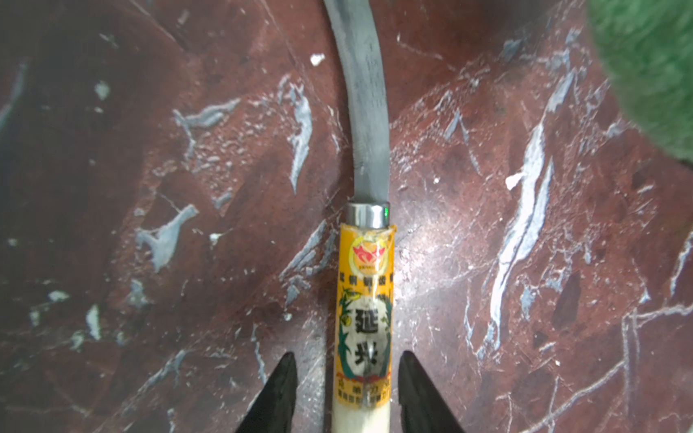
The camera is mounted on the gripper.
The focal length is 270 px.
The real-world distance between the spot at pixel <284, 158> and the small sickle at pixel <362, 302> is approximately 0.059 meters.
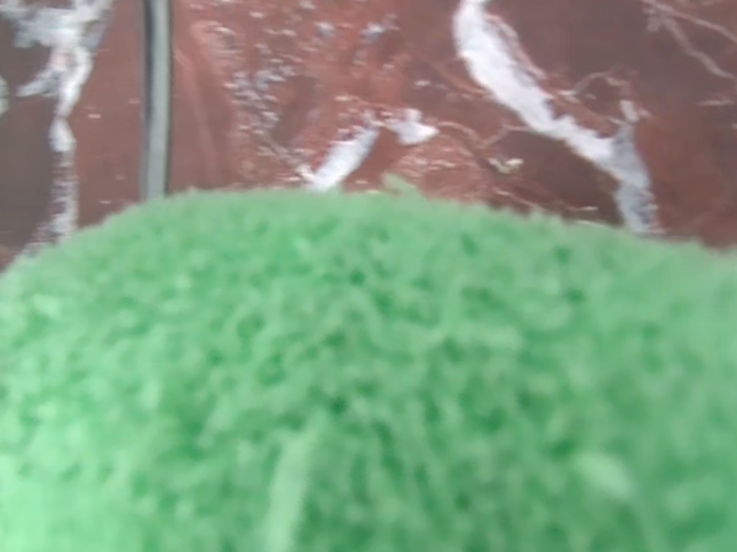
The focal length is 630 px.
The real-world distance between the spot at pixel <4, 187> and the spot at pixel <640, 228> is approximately 0.245 meters.
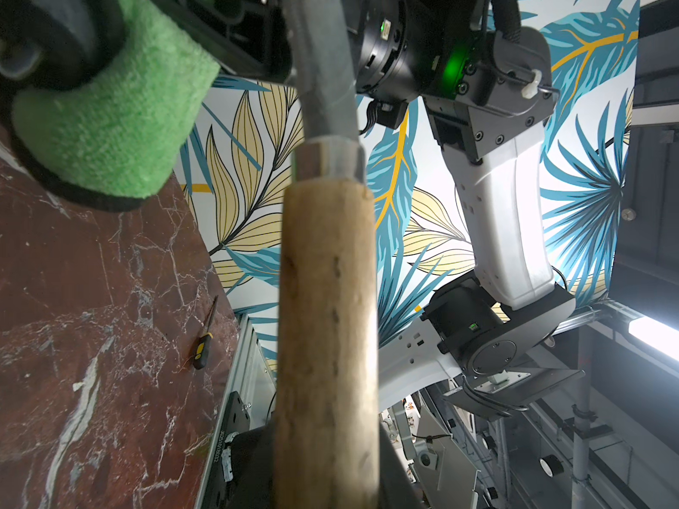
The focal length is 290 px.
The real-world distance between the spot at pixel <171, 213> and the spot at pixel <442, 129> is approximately 0.407 meters.
